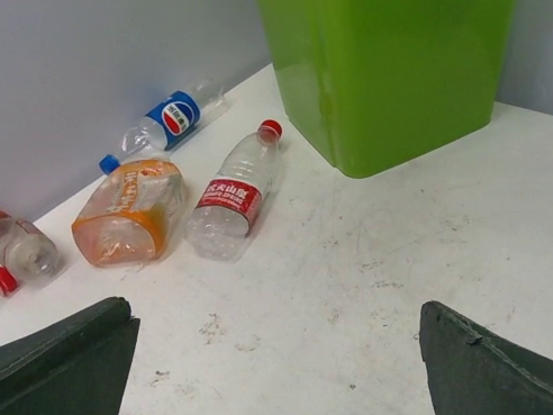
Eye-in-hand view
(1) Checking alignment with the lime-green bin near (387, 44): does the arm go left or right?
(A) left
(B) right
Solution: (B)
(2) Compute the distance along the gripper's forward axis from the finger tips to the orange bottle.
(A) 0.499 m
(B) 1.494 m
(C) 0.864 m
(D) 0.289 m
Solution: (D)
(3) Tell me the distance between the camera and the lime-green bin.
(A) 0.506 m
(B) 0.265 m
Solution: (A)
